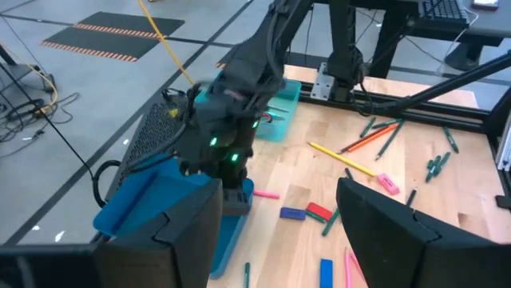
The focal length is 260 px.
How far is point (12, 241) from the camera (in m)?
1.42
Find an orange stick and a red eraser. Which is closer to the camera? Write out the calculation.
Orange stick: pixel (393, 126), depth ≈ 67.1 cm
Red eraser: pixel (314, 208), depth ≈ 52.3 cm
Depths: 52.3 < 67.1
Closer to the camera: red eraser
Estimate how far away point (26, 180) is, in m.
1.72
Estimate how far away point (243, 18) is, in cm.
340.8
